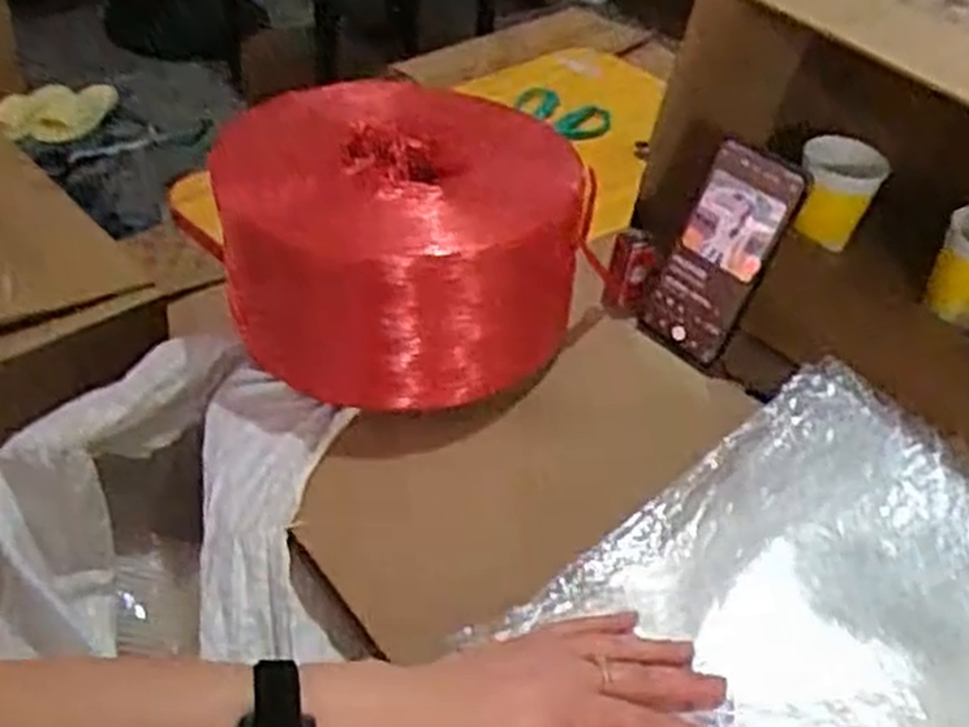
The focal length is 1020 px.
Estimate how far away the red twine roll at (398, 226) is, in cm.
72.7
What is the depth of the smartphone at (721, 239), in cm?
75.8
